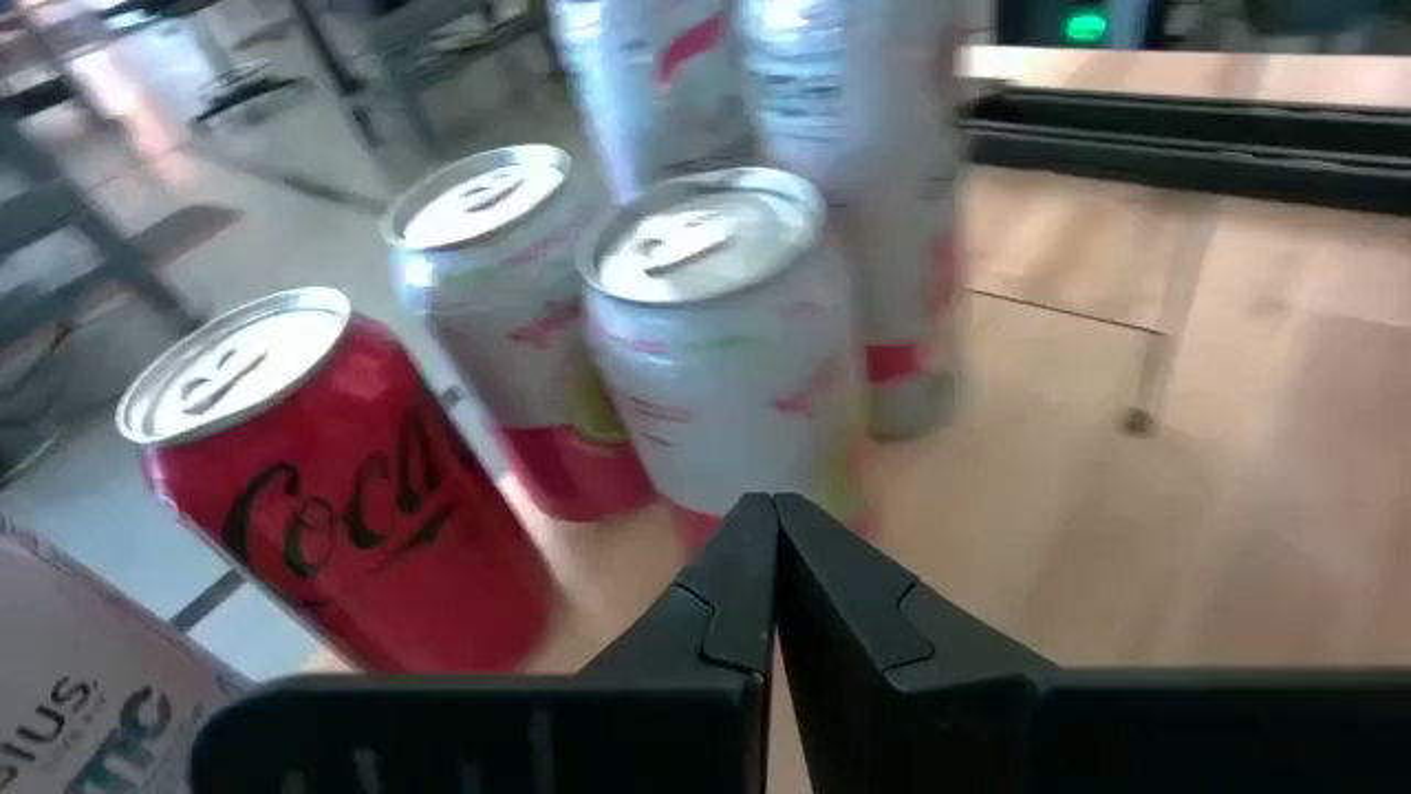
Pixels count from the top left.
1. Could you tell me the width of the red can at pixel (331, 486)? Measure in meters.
0.059
